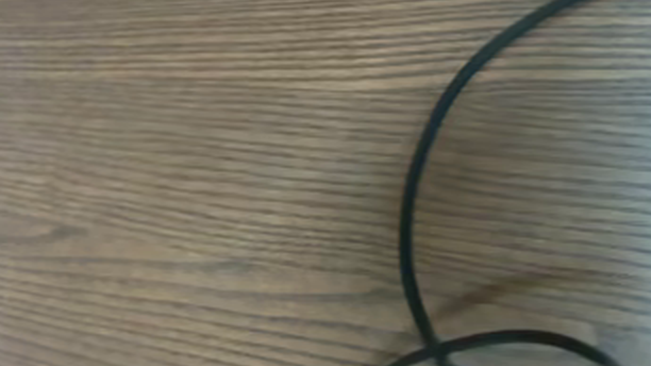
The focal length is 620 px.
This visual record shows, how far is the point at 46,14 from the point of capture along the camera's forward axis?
1.105ft

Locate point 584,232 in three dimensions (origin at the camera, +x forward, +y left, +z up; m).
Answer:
(0.215, -0.094, -0.018)

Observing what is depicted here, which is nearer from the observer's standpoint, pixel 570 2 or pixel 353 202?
pixel 570 2

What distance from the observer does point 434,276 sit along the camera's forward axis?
0.240m

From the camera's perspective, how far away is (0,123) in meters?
0.353

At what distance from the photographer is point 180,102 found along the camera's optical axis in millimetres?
297

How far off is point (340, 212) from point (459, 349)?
0.074m

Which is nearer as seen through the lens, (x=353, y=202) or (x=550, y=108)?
(x=550, y=108)

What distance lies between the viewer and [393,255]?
0.248 meters

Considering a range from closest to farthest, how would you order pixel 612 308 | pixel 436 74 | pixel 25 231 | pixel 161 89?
pixel 612 308
pixel 436 74
pixel 161 89
pixel 25 231

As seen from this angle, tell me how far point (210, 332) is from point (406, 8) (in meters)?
0.170

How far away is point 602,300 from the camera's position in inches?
8.33

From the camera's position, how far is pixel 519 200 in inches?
8.86

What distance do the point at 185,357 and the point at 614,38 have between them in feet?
0.759

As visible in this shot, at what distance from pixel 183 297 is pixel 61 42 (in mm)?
151

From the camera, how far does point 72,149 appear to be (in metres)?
0.328

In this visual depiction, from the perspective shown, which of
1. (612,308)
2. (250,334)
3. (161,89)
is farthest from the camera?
(161,89)

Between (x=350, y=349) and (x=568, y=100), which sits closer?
(x=568, y=100)

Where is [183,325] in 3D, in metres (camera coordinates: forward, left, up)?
(0.296, 0.067, -0.068)

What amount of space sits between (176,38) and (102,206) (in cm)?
9.3

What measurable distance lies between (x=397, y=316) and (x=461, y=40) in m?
0.112

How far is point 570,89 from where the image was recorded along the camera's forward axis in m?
0.217

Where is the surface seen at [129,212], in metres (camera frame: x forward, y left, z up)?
(0.311, 0.096, -0.015)
